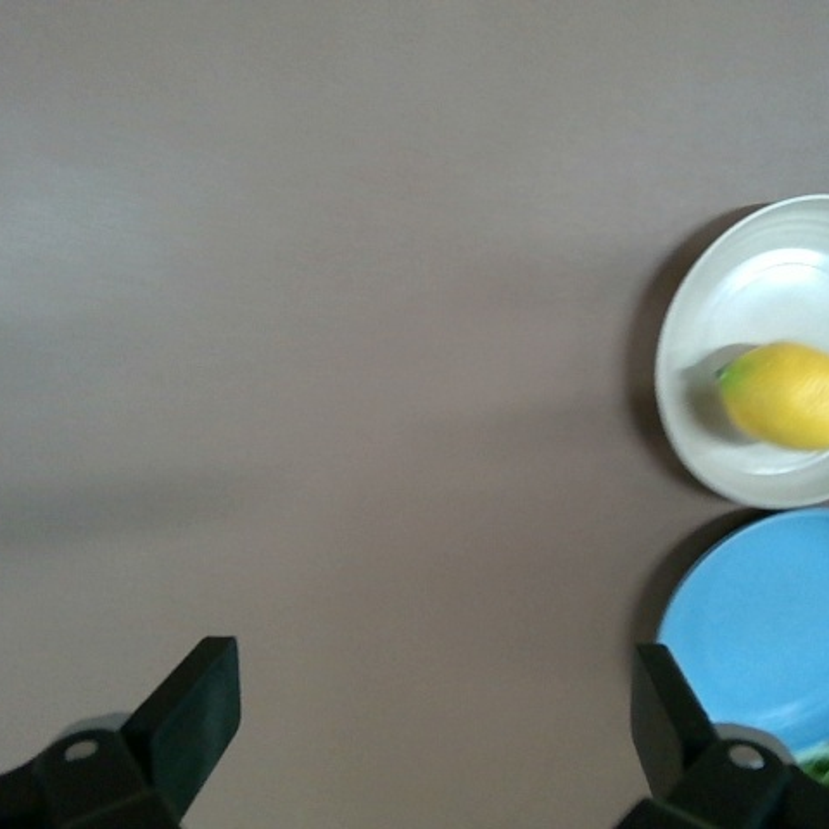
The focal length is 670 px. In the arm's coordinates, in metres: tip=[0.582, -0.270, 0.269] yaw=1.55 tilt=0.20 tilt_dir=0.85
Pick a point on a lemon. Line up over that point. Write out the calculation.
Lemon: pixel (793, 394)
Where the gripper would land: (398, 435)
Offset right in the picture ~ 0.224 m
Offset up in the picture ~ 0.026 m
Picture right, in the arm's axes = (cos(yaw), sin(yaw)) = (cos(1.55), sin(1.55)) = (0.021, 1.000)
Picture up, in the arm's axes = (-sin(yaw), cos(yaw)) = (-1.000, 0.021)
Move = offset right * picture right + offset up * picture up = 0.224 * (0.021, 1.000) + 0.026 * (-1.000, 0.021) = (-0.021, 0.225) m
Goal = tip + move = (0.582, -0.270) + (-0.021, 0.225) = (0.561, -0.045) m
Length of the move = sqrt((-0.021)**2 + 0.225**2) = 0.226 m
Lined up before the move (within 0.02 m)? 0.226 >= 0.02, so no
